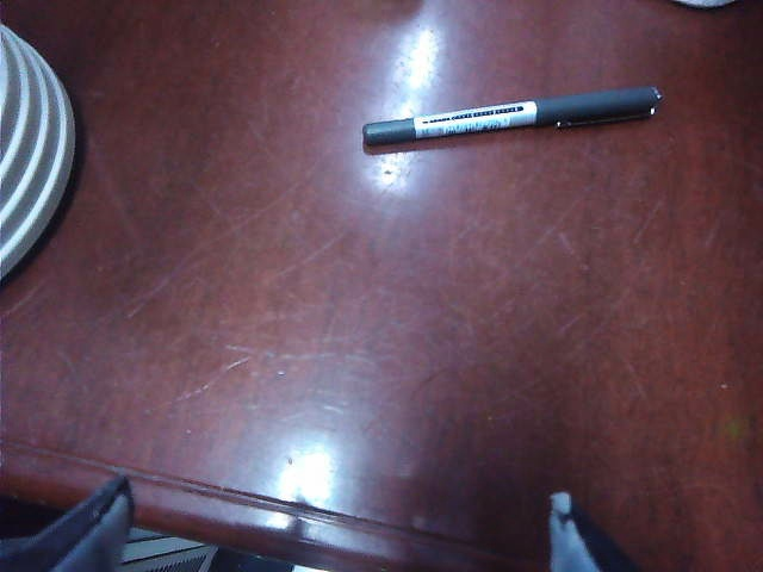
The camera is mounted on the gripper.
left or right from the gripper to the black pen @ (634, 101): Right
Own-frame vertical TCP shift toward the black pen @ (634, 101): Up
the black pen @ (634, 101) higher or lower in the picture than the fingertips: Higher
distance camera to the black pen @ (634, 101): 0.245 m
